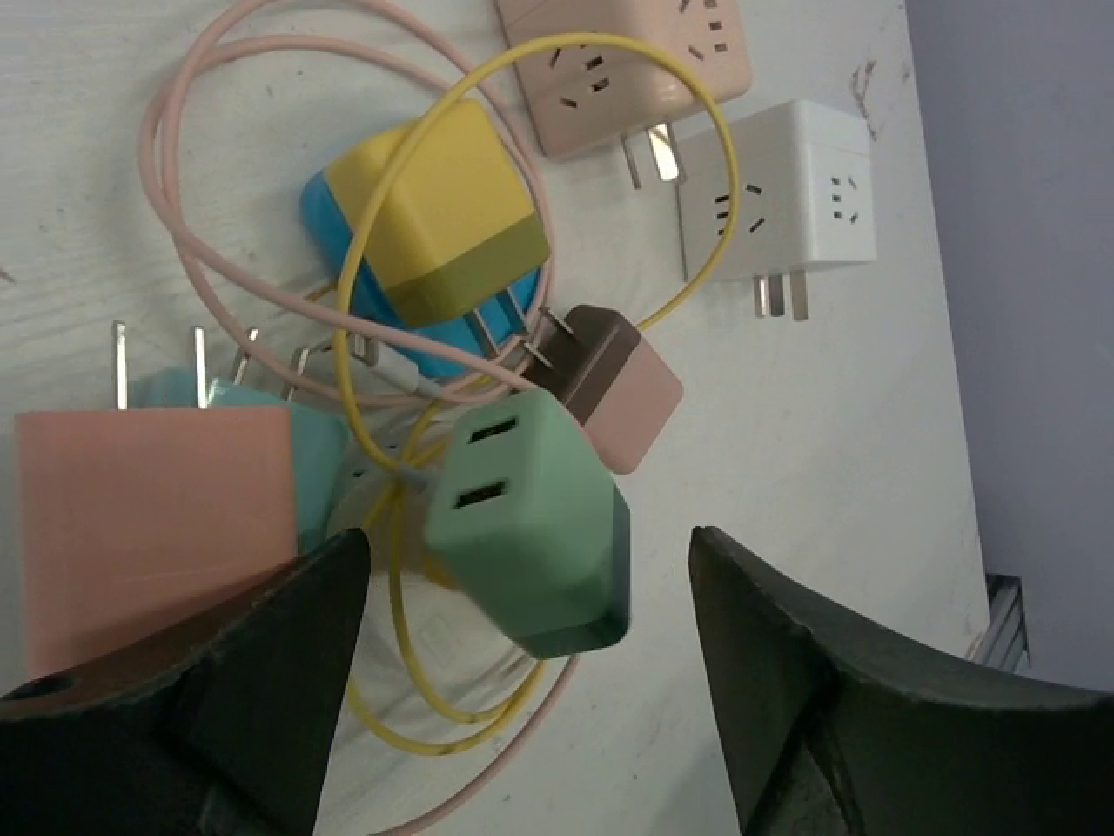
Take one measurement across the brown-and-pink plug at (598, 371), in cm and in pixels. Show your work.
True size ≈ 5.8 cm
Edge pixels: (545, 312), (657, 437)
Apparent size = sqrt((657 - 545)^2 + (437 - 312)^2) = 168 px
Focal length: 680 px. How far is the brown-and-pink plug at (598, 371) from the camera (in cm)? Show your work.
Depth = focal length * true size / apparent size = 680 * 5.8 / 168 = 23.5 cm
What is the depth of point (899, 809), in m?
0.06
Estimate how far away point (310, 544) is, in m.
0.16
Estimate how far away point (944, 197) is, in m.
0.53
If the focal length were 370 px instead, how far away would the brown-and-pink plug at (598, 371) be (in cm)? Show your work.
Depth = focal length * true size / apparent size = 370 * 5.8 / 168 = 12.8 cm
